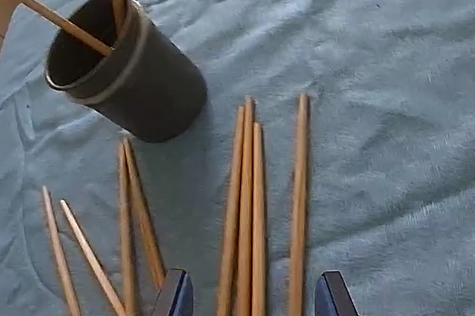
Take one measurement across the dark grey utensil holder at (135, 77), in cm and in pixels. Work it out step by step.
Actual size ≈ 7.0 cm
Edge pixels: (96, 111), (162, 33)
Size in pixels = √((162 − 96)² + (111 − 33)²) = 102 px
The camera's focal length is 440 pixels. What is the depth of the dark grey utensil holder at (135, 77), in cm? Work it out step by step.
Distance from the camera = focal length × actual size / size in pixels = 440 × 7.0 / 102 = 30.2 cm
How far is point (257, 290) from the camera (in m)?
0.254
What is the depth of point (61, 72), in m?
0.289
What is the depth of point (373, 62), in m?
0.280
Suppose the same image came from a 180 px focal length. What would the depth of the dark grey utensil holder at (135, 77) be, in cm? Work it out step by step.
Distance from the camera = focal length × actual size / size in pixels = 180 × 7.0 / 102 = 12.4 cm
